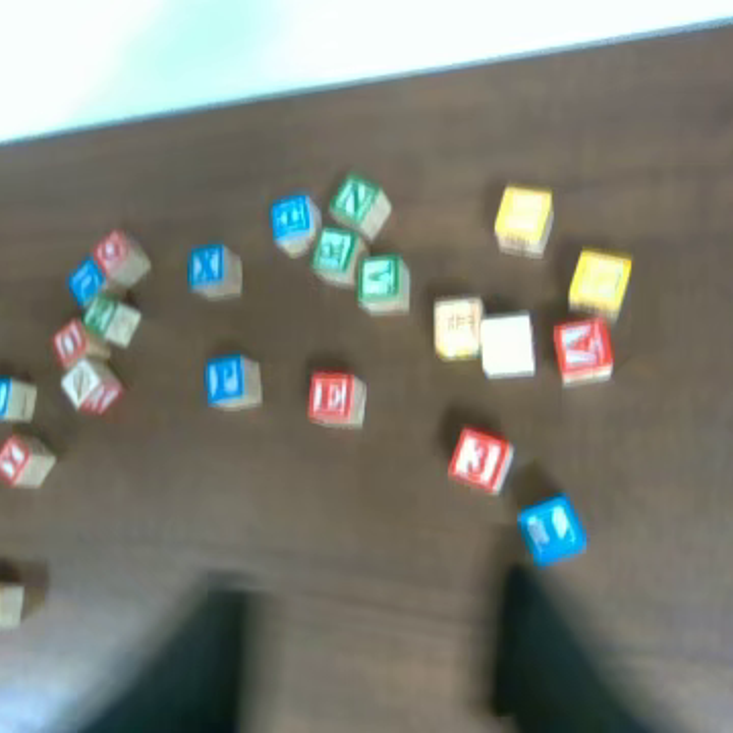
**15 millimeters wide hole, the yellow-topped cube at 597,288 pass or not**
No.

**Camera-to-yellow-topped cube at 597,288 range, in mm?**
407 millimeters.

